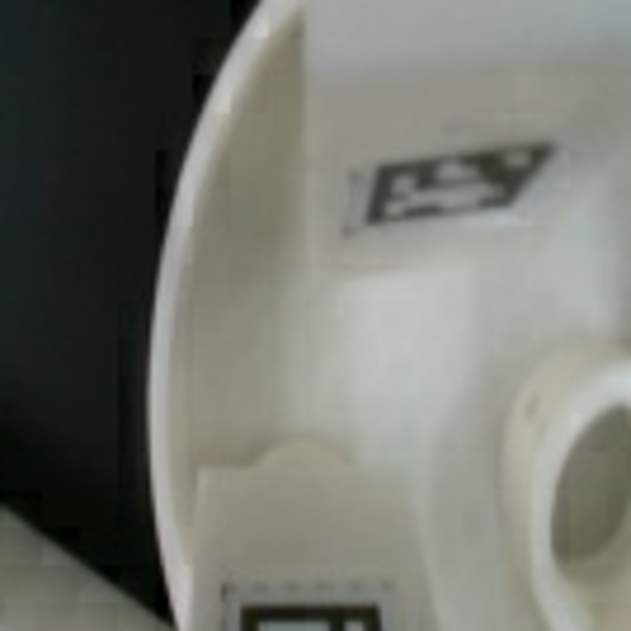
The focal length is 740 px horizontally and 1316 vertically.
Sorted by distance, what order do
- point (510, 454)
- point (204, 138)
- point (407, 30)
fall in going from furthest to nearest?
point (510, 454)
point (204, 138)
point (407, 30)

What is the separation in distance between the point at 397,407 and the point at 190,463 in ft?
0.138

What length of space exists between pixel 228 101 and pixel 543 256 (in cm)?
6.5

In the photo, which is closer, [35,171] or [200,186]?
[200,186]

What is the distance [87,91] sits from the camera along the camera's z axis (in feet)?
0.509

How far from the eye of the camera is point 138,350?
15.9 cm

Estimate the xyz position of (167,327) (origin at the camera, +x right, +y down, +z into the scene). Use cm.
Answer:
(-2.6, 0.1, 12.7)

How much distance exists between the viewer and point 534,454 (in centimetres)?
13.6

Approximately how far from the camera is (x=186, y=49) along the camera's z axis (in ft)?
0.507

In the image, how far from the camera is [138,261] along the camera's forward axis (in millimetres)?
158

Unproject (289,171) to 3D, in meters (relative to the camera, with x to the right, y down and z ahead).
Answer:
(-0.005, -0.016, 0.144)

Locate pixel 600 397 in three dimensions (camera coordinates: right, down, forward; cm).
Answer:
(5.0, 0.8, 13.5)

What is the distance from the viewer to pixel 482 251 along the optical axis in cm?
14.5

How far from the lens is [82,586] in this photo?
0.155 m

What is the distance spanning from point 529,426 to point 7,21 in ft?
0.377

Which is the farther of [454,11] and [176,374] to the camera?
[176,374]

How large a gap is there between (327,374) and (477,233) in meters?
0.033

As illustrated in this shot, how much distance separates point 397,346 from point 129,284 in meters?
0.057

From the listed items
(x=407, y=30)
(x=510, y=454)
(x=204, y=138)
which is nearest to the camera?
(x=407, y=30)

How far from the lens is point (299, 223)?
0.480 ft

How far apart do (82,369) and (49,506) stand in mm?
19

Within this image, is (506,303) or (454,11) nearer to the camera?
(454,11)

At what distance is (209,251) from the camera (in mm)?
136
